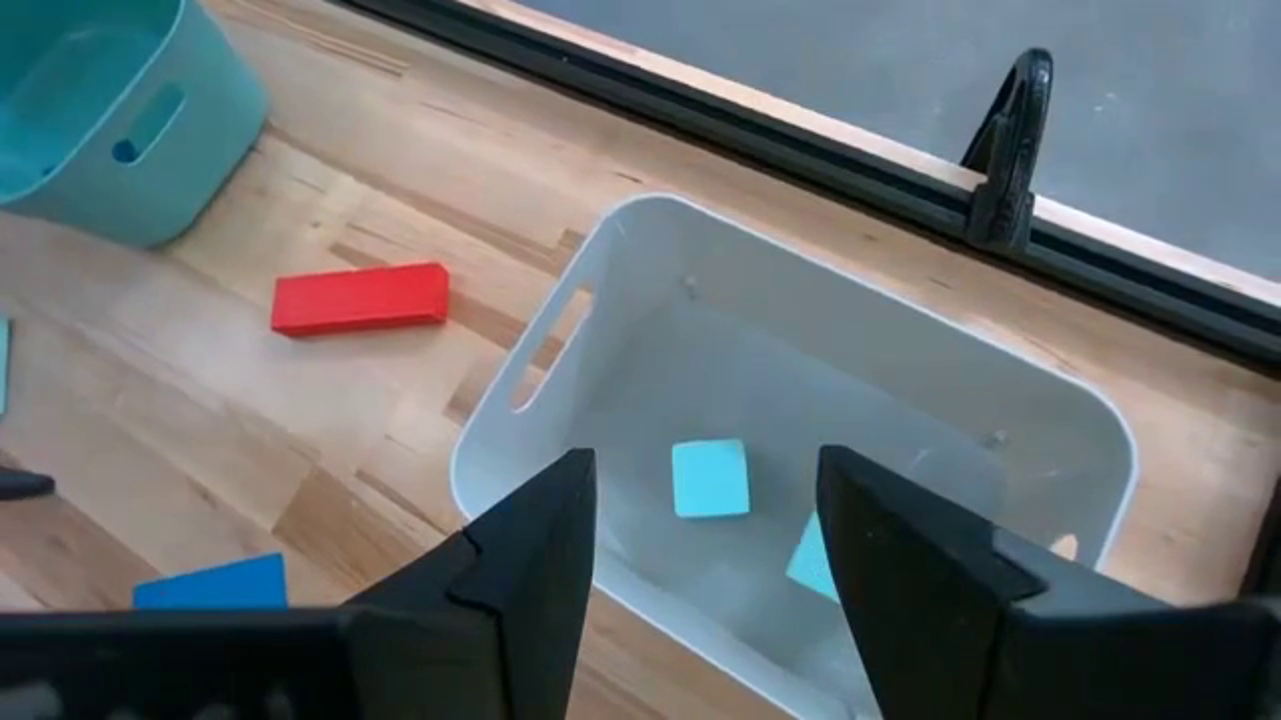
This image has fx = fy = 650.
Q1. When the short red bar is dragged toward the photo's centre, which side of it trails, right or left?
A1. left

Q2. Imagine wiping the image blank with a sideways stroke beginning at the left border. Does the short red bar vanish ahead of the centre point?
A2. yes

